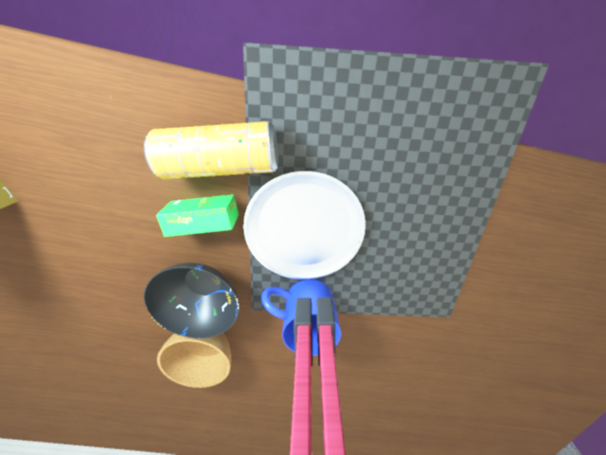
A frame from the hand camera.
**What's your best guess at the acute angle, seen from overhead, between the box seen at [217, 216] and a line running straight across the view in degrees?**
6

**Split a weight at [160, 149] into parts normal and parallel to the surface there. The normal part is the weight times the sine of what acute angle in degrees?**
67

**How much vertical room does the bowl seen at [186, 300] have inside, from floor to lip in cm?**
5.0

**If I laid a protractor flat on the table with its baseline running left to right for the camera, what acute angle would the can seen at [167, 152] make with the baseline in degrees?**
4

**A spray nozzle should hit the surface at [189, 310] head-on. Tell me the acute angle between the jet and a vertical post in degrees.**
49

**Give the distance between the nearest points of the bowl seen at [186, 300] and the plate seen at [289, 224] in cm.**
4.7

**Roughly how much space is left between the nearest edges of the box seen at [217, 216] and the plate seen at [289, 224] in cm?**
1.0

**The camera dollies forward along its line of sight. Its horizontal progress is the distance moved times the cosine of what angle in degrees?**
63

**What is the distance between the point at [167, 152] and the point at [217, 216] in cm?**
8.7

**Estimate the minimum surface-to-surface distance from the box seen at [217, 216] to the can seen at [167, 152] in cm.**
3.5

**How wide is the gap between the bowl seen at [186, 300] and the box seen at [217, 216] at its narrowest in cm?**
4.0

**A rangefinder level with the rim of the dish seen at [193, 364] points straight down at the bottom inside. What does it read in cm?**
4.6

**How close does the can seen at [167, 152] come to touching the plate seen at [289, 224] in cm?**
1.5

